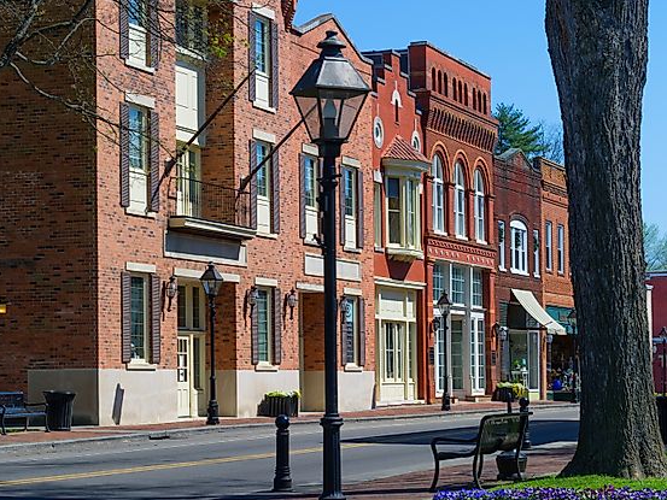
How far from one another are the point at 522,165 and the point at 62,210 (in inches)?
1386

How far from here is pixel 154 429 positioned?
33.9 m

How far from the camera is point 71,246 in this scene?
3554cm

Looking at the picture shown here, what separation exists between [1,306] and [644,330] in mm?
21553

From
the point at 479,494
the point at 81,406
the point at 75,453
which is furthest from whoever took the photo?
the point at 81,406

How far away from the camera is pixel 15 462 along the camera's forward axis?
82.6ft

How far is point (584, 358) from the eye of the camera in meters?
17.4

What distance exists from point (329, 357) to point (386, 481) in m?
8.32

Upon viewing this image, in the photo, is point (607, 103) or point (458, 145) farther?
point (458, 145)

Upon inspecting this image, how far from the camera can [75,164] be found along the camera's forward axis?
3543cm

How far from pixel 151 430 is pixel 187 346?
7.91m

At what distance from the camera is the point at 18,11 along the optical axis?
34859 mm

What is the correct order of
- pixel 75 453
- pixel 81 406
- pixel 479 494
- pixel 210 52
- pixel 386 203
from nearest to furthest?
pixel 479 494, pixel 75 453, pixel 81 406, pixel 210 52, pixel 386 203

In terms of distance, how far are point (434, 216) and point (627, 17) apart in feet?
130

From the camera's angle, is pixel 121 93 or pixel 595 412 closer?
pixel 595 412

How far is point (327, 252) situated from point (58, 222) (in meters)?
24.7

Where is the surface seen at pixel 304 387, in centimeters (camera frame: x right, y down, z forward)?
(-92, 439, 4837)

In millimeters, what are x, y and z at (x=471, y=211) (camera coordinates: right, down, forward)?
(5495, -1543, 60740)

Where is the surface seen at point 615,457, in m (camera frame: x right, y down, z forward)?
(3.18, 2.34, 17.14)

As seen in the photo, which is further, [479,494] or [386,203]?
[386,203]

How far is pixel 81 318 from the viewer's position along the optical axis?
35316 millimetres

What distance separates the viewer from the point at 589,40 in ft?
57.1

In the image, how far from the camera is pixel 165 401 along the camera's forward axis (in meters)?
38.3
